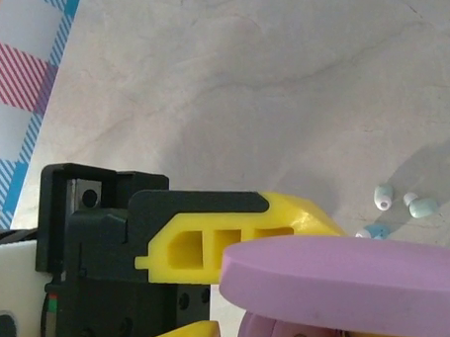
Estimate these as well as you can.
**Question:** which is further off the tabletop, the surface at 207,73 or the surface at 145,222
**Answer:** the surface at 145,222

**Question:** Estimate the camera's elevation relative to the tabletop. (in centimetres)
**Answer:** approximately 34.0 cm

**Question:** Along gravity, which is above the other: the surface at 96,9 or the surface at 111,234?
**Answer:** the surface at 111,234

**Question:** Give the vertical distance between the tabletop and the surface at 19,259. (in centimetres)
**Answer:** approximately 27.3 cm

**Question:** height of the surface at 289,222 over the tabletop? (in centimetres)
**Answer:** approximately 24.7 cm

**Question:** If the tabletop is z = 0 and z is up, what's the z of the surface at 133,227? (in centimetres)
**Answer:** approximately 26.2 cm

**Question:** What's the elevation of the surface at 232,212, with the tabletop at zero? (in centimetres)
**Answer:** approximately 25.3 cm

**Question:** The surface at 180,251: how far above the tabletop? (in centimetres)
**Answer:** approximately 25.6 cm

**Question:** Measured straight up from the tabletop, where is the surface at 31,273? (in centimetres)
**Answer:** approximately 26.9 cm

